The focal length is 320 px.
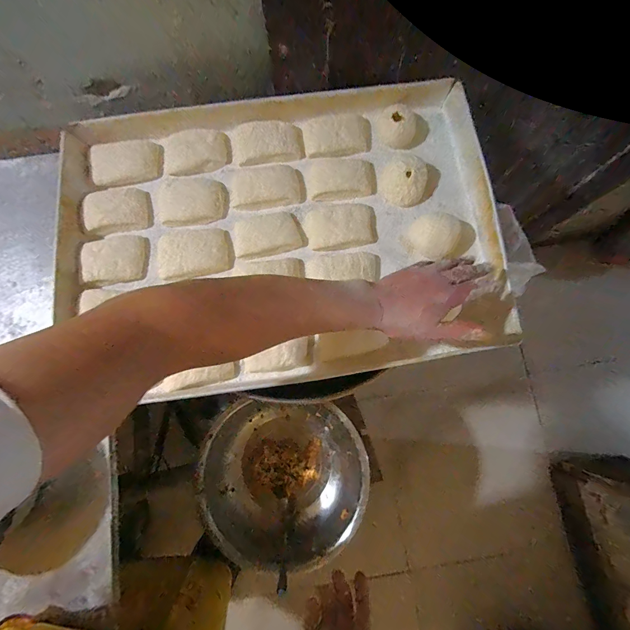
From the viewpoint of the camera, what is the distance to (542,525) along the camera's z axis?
1.18m

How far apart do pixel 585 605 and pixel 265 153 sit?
1.64 m

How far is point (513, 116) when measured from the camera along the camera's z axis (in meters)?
0.76

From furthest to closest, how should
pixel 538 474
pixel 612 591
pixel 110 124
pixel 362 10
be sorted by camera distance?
1. pixel 538 474
2. pixel 612 591
3. pixel 110 124
4. pixel 362 10

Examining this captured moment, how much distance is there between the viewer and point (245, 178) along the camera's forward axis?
0.51 meters

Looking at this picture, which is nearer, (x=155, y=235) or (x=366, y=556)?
(x=155, y=235)

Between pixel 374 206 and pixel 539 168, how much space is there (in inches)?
22.75

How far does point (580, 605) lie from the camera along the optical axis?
1.06 meters

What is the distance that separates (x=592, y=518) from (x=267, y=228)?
1412 mm

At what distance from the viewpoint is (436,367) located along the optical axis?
1.26 meters

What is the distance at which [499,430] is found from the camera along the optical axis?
1334 millimetres

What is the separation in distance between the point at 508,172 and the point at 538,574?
1.38 m

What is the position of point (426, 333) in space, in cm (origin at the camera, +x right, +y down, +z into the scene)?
(12.2, 2.0, 34.9)

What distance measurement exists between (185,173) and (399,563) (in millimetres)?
1428

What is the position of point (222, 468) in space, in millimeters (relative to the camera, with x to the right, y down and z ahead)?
(-222, 370, 770)

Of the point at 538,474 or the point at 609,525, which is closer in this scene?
the point at 609,525

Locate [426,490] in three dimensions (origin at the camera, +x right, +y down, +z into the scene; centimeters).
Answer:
(44.0, 69.7, 126.8)

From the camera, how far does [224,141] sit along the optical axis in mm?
516

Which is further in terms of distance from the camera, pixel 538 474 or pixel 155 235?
pixel 538 474

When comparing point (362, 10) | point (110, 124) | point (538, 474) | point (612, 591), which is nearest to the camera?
point (362, 10)

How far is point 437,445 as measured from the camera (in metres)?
1.29

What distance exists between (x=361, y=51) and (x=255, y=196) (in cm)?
25.4

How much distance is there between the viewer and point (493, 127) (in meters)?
0.78
